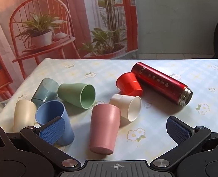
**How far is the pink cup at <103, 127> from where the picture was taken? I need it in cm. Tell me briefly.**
33.0 cm or so.

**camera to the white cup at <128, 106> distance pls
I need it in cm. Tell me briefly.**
Looks like 36.3 cm.

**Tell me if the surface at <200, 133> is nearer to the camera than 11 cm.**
yes

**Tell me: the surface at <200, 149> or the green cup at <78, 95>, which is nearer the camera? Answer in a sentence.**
The surface at <200, 149> is in front.

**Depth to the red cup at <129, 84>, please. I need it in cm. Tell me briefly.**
43.3 cm, roughly.

